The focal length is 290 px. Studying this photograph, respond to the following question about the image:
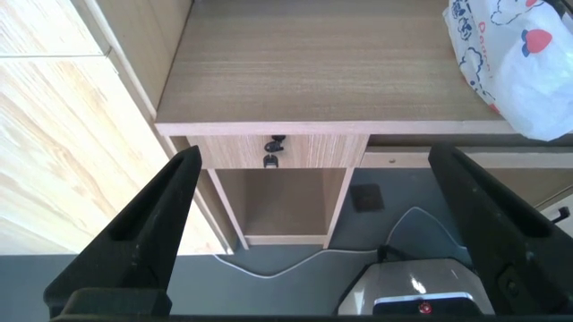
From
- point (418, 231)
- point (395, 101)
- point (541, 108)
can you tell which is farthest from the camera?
point (418, 231)

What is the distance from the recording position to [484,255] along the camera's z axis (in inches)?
3.74

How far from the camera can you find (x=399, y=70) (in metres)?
0.472

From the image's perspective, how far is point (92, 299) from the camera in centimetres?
6.4

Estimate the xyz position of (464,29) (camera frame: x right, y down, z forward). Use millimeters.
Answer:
(269, -213, 440)

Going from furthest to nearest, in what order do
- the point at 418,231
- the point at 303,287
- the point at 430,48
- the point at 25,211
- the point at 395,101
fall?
1. the point at 418,231
2. the point at 303,287
3. the point at 25,211
4. the point at 430,48
5. the point at 395,101

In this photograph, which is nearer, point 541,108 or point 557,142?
point 541,108

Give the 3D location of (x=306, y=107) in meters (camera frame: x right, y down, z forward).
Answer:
(0.029, -0.089, 0.425)

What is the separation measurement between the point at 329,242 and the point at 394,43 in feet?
2.338

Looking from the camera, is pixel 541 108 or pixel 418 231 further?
pixel 418 231

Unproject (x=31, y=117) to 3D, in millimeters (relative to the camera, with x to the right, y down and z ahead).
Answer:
(-352, -73, 403)

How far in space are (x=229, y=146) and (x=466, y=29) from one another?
40.3 cm

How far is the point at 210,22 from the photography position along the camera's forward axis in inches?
21.19

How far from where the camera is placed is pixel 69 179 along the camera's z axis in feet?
1.825

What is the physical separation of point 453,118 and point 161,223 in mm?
437

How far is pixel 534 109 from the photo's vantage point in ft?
1.166

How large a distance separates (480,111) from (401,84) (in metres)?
0.118

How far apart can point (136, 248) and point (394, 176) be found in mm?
1196

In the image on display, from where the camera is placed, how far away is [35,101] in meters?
0.377

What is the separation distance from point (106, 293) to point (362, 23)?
59.1 cm

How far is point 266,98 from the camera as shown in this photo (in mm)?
435

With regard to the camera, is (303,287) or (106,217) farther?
(303,287)

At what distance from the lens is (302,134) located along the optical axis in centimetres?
42.8
